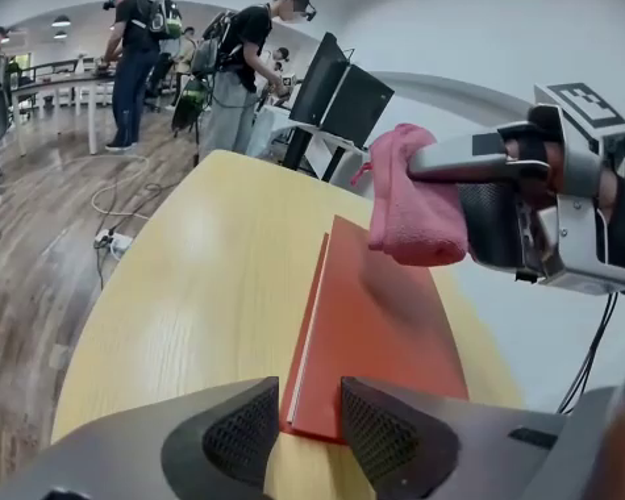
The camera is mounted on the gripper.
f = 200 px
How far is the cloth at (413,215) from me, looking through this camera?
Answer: 14.2 cm
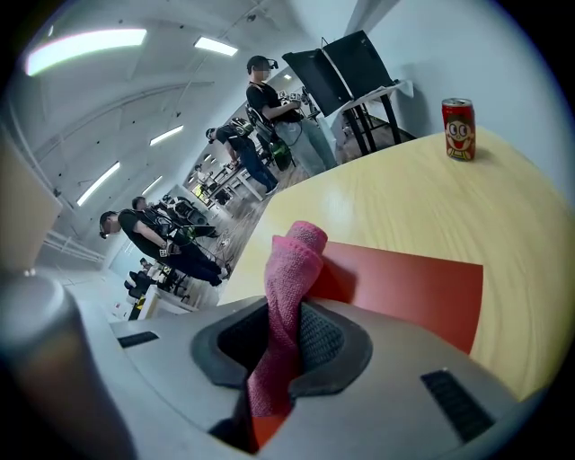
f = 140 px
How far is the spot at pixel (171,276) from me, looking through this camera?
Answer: 220.8 cm
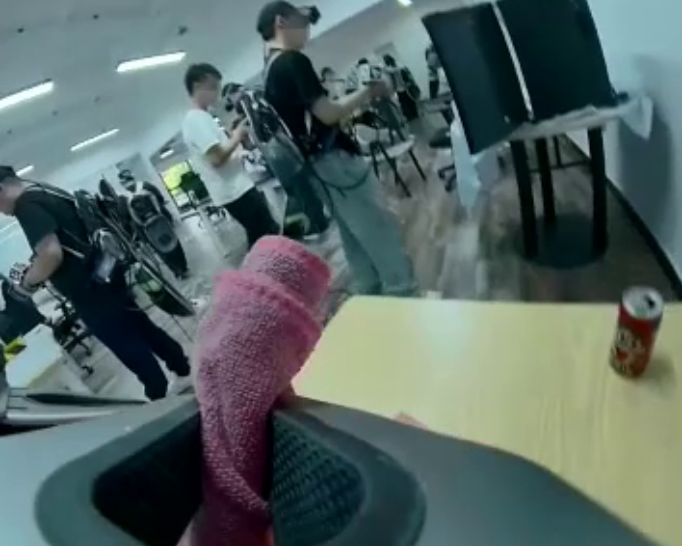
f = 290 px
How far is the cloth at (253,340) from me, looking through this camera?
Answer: 8.9 cm
